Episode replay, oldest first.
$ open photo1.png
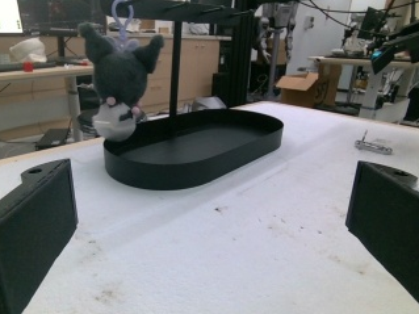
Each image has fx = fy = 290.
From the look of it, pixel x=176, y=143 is 42.9 cm from the camera.
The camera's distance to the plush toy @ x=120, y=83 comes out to 32.7 cm.
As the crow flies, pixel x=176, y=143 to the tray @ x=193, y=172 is 13.6 cm.
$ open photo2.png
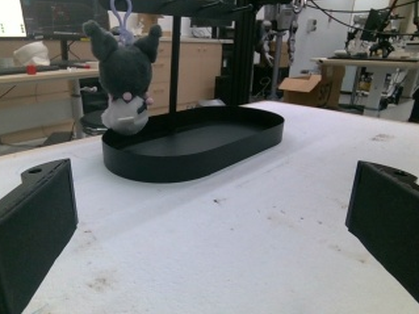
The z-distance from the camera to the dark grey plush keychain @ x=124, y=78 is 31.7 cm.
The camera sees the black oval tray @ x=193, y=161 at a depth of 29.9 cm.
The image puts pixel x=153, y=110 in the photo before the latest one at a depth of 313.1 cm.
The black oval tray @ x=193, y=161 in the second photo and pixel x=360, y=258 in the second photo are 16.5 cm apart.
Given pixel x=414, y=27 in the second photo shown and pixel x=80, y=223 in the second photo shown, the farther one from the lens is pixel x=414, y=27 in the second photo shown.
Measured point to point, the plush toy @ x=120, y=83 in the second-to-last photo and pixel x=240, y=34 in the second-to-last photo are 157.3 cm apart.
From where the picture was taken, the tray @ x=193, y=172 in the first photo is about 30.2 cm away.
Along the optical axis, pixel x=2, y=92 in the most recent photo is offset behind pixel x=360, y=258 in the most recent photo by 181.9 cm.
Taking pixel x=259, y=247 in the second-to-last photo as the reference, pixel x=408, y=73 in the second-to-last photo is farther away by 233.1 cm.
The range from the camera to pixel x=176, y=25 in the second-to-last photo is 38.9 cm.
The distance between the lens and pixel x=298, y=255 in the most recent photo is 20.5 cm.
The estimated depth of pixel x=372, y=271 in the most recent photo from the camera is 19.6 cm.
